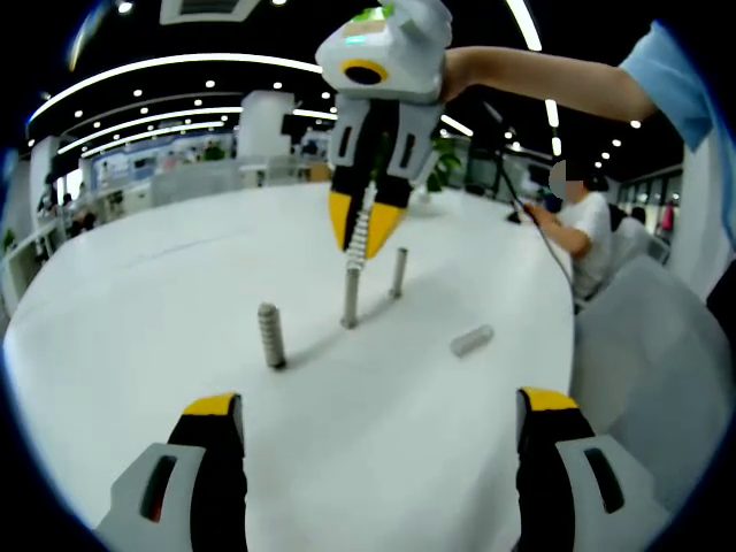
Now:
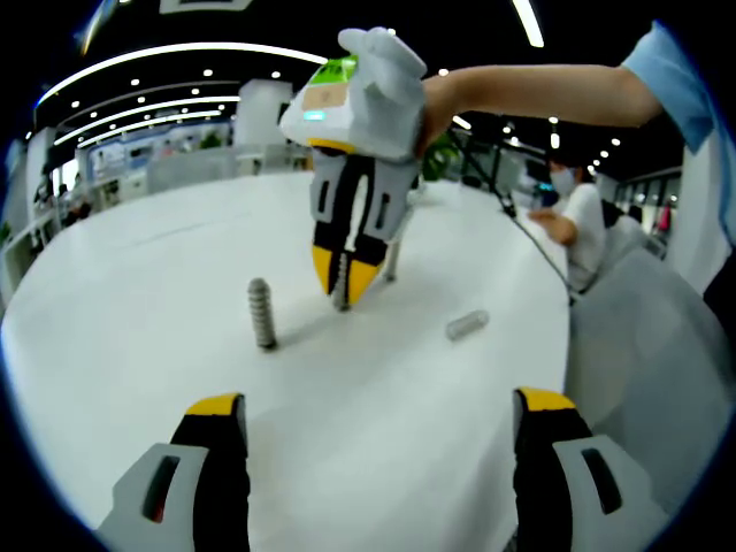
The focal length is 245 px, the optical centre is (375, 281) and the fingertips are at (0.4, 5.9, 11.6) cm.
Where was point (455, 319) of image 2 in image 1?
[462, 334]
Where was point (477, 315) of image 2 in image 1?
[483, 330]
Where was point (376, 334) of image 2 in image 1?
[384, 351]
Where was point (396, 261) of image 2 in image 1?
[403, 275]
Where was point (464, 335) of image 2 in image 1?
[470, 350]
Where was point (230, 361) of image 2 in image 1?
[238, 379]
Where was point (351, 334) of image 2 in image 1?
[358, 352]
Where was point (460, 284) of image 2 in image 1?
[466, 298]
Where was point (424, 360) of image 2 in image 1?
[431, 375]
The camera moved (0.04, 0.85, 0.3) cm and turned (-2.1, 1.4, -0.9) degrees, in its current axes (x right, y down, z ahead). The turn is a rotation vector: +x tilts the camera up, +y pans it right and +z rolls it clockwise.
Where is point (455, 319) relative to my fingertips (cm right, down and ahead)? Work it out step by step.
Match in image 1: (462, 334)
Lens distortion: small
Corrected for the turn = (462, 334) rotated by (2.1, -1.4, 0.9) degrees = (454, 326)
Disparity in y = 326 - 319 = 7 px, too small to triangulate
Depth by eye ≈ 23.8 cm
Right of the camera ≈ 8.2 cm
Down from the camera ≈ 3.8 cm
From the fingertips = (right, down, depth) - fingertips = (8.2, 3.8, 23.8) - (0.4, 5.9, 11.6) = (7.8, -2.1, 12.2) cm
Is that point where the fingertips would close? no
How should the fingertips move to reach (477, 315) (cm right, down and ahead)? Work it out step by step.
Match in image 1: (483, 330)
Lens distortion: small
Corrected for the turn = (483, 330) rotated by (2.1, -1.4, 0.9) degrees = (475, 322)
Disparity in y = 322 - 315 = 7 px, too small to triangulate
Depth by eye ≈ 22.7 cm
Right of the camera ≈ 10.2 cm
Down from the camera ≈ 3.4 cm
From the fingertips = (right, down, depth) - fingertips = (10.2, 3.4, 22.7) - (0.4, 5.9, 11.6) = (9.8, -2.5, 11.1) cm
Is that point where the fingertips would close? no
